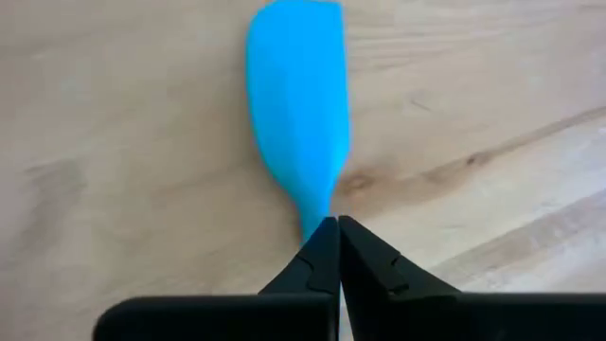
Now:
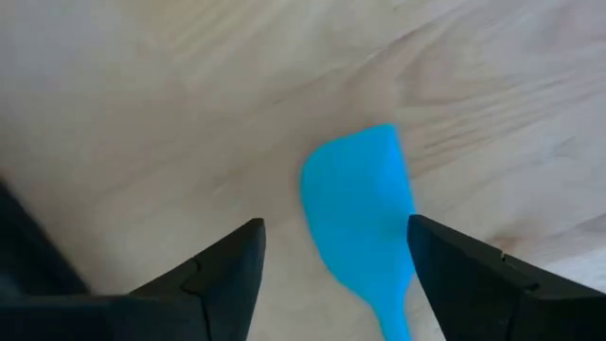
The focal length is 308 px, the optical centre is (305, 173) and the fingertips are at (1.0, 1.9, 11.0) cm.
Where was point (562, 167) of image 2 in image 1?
[416, 115]
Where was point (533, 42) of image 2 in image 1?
out of view
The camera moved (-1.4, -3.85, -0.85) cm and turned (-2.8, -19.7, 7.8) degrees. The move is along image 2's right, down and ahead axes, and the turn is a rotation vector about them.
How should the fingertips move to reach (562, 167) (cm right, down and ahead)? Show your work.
In image 1: (416, 115)
Lens distortion: small
With the camera's turn undone = (416, 115) rotated by (2.8, 19.7, -7.8) degrees = (548, 59)
Shift in y = 59 - 167 = -108 px
Pixels from centre = 59 - 173 = -114 px
Depth = (focal length * move down - pixels from centre * move ahead) / shift = (308 * (-3.85) - (-114) * (-0.85)) / (-108) = (-1185.8 - 96.9) / (-108) = -1282.7 / (-108) = 11.9 cm
Right of the camera: about 10.1 cm
Down from the camera: about -0.3 cm
From the fingertips = (right, down, depth) - fingertips = (10.1, -0.3, 11.9) - (1.0, 1.9, 11.0) = (9.1, -2.2, 0.9) cm
Between the fingers? no
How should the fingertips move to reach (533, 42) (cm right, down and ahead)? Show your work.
In image 1: out of view, so can't triangulate
Depth: about 10.6 cm
Right of the camera: about 8.0 cm
Down from the camera: about -4.6 cm
From the fingertips = (right, down, depth) - fingertips = (8.0, -4.6, 10.6) - (1.0, 1.9, 11.0) = (7.0, -6.5, -0.4) cm
Between the fingers? no
